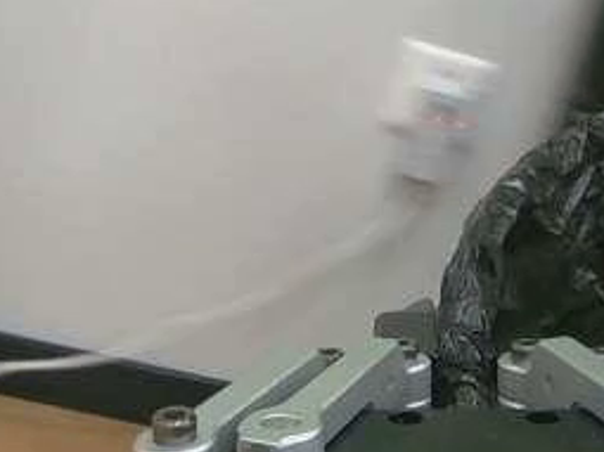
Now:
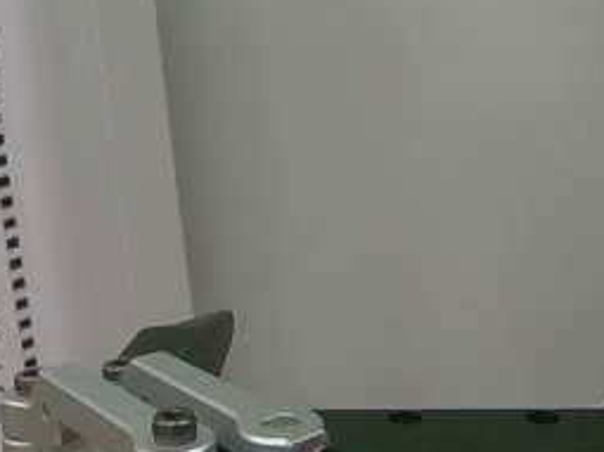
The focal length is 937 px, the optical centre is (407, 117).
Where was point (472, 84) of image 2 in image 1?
out of view
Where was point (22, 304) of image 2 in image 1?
out of view
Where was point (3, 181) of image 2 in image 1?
out of view
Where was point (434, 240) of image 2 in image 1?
[76, 52]
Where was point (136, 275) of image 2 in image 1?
out of view
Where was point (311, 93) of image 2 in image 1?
out of view
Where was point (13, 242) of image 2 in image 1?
out of view
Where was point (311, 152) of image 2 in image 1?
out of view
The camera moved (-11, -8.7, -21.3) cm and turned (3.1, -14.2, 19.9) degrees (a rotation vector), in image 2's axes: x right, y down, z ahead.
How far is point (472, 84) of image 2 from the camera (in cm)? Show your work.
In image 1: out of view, so can't triangulate
Estimated depth ~ 105.1 cm
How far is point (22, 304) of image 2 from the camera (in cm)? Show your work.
In image 1: out of view, so can't triangulate
Estimated depth ~ 61.2 cm
